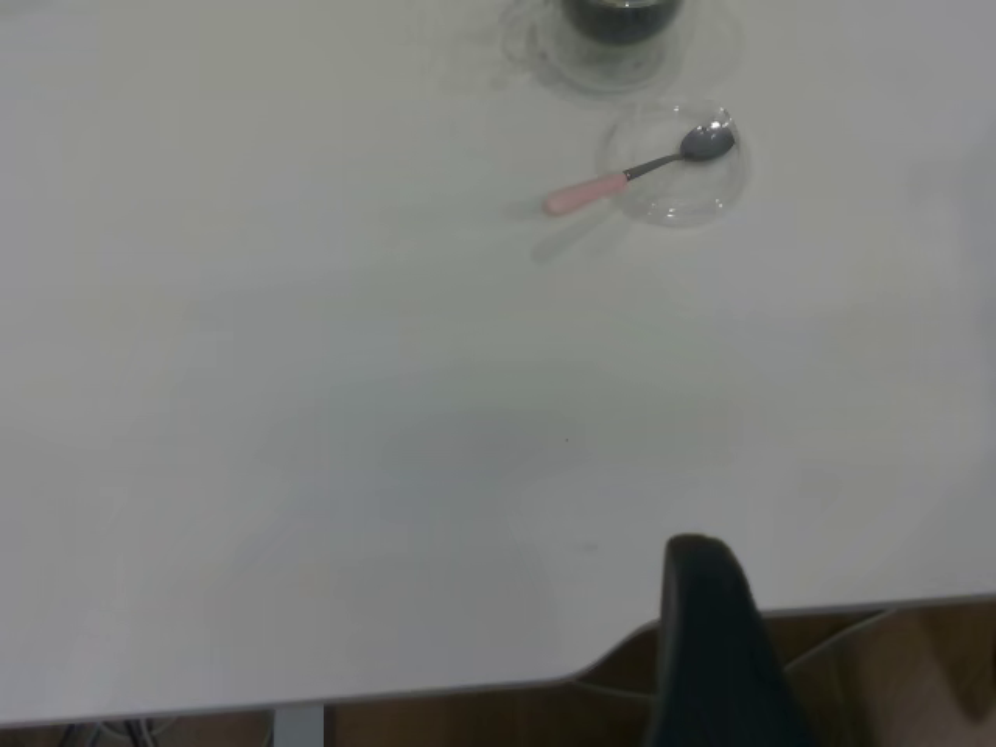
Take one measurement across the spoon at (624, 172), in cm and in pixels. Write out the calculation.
Real size ≈ 12.4 cm
Opposite edges: (544, 202), (732, 133)
Size in pixels = √((732 - 544)² + (202 - 133)²) = 200 px
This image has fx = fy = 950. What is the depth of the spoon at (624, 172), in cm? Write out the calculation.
Distance = focal length · real size / size in pixels = 950 · 12.4 / 200 = 58.9 cm
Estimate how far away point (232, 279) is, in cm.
54.0
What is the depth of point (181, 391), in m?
0.51
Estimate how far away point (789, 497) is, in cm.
48.6
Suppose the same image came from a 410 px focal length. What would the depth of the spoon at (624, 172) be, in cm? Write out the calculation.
Distance = focal length · real size / size in pixels = 410 · 12.4 / 200 = 25.4 cm
